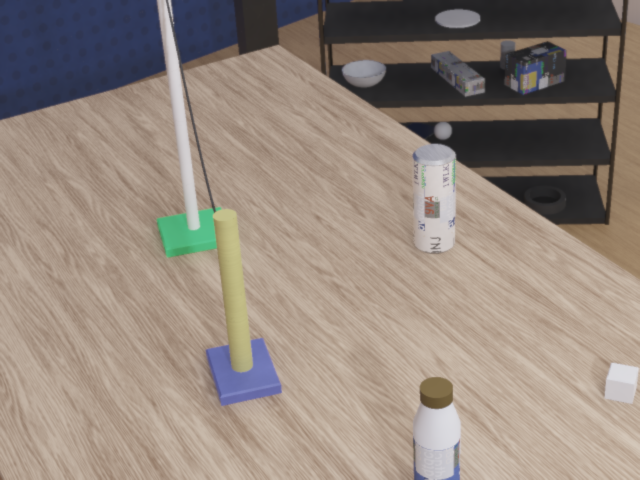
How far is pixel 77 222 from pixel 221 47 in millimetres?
2295

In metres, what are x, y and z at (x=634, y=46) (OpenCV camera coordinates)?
(0.986, -0.607, 3.647)

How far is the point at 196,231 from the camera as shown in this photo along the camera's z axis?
153.3cm

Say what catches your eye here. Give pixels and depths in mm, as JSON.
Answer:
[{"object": "bottle", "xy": [436, 432], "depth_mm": 1045}, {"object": "block", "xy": [621, 383], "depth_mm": 1205}]

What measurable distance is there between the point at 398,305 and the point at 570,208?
150.8 centimetres

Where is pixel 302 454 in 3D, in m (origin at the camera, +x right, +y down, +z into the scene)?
(-0.018, 0.217, 1.178)

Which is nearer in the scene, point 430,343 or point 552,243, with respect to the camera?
point 430,343

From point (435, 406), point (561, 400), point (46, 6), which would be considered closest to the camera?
point (435, 406)

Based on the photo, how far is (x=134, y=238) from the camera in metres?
1.556

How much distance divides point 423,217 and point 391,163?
0.840 ft

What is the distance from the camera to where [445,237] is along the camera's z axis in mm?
1467

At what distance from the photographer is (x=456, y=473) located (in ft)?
3.541

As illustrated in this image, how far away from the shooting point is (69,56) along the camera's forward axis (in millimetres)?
3443

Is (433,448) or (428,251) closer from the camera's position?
(433,448)

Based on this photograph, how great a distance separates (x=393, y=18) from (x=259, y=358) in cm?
149.7

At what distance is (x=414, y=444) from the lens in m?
1.070

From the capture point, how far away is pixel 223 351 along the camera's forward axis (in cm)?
130.8

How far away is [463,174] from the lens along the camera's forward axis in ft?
5.428
